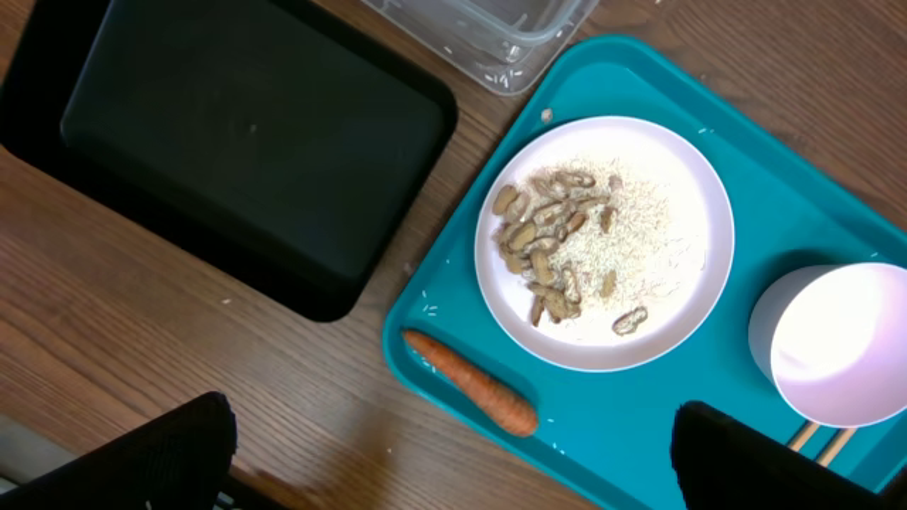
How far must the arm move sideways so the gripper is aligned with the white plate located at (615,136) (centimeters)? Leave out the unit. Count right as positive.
11.5

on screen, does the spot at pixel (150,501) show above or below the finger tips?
Below

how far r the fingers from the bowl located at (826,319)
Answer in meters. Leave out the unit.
0.383

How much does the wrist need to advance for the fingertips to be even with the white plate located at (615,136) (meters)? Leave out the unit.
0.264

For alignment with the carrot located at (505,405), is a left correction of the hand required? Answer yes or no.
No

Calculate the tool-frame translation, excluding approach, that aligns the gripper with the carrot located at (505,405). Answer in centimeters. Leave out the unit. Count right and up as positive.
(3.8, -18.3)

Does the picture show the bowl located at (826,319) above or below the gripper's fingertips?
Above

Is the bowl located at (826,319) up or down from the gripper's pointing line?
down

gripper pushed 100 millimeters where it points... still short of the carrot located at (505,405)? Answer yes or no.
Yes

